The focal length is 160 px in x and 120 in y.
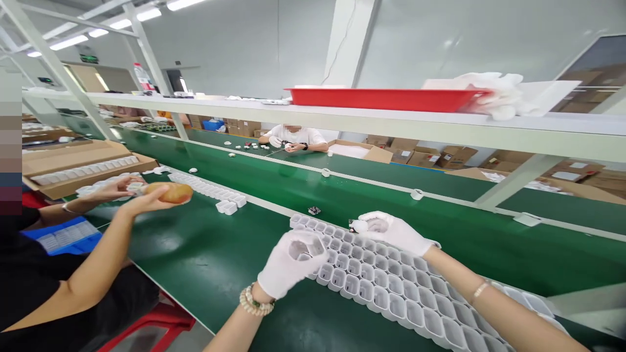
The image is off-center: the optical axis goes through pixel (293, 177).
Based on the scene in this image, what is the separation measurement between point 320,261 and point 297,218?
0.266m

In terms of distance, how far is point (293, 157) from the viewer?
118.4 cm

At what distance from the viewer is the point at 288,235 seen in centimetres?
26.7

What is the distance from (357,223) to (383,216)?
0.058m

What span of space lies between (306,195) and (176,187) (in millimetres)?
550

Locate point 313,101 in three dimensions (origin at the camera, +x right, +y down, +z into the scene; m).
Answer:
(0.042, -0.210, 0.325)

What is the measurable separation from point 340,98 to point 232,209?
1.782ft

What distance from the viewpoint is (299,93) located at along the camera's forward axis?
326 millimetres

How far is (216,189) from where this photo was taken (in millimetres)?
650

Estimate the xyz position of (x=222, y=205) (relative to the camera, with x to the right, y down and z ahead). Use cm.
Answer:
(-25.3, 13.4, 56.0)

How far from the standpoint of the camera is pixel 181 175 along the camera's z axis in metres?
0.754

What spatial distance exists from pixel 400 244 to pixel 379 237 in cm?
3.6

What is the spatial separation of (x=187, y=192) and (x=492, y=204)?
3.755ft

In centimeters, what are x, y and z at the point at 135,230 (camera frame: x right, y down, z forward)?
(-49.2, 22.0, 48.3)

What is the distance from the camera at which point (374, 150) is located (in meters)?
1.337

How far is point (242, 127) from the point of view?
185.16 inches

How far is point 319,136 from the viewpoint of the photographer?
4.250 ft

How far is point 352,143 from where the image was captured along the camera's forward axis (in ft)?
5.223
